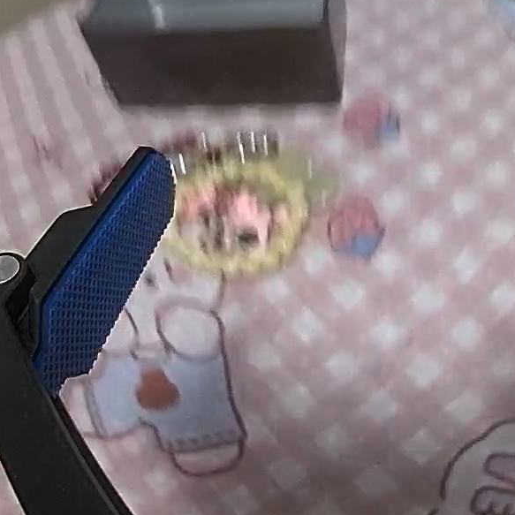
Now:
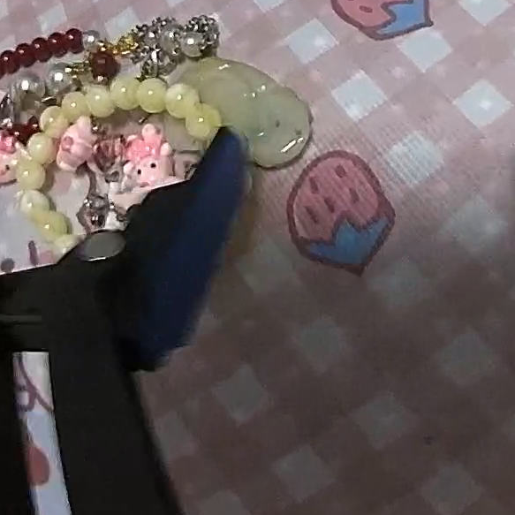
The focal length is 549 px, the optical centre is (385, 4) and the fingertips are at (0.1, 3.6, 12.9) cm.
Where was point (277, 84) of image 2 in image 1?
[317, 166]
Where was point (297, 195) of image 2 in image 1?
[332, 223]
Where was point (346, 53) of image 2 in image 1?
[354, 148]
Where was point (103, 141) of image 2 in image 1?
[219, 197]
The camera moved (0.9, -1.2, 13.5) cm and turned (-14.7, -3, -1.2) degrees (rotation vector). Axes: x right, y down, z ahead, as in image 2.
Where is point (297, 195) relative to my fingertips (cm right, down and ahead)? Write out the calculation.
Same point in image 1: (332, 223)
Lens distortion: too large to triangulate
Estimated depth: about 13.8 cm
Right of the camera: about -2.3 cm
Down from the camera: about 5.1 cm
From the fingertips = (right, down, depth) - fingertips = (-2.3, 5.1, 13.8) - (0.1, 3.6, 12.9) = (-2.4, 1.5, 0.9) cm
If I closed now, would that point be between the fingertips? maybe
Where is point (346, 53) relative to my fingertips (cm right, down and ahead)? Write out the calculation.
Same point in image 1: (354, 148)
Lens distortion: too large to triangulate
Estimated depth: about 16.4 cm
Right of the camera = (x - centre x) * depth / focal length = (346 - 385) * 16.4 / 549 = -1.2 cm
Down from the camera = (y - centre y) * depth / focal length = (53 - 4) * 16.4 / 549 = 1.5 cm
From the fingertips = (right, down, depth) - fingertips = (-1.2, 1.5, 16.4) - (0.1, 3.6, 12.9) = (-1.3, -2.1, 3.5) cm
If I closed now, would that point be between the fingertips? no
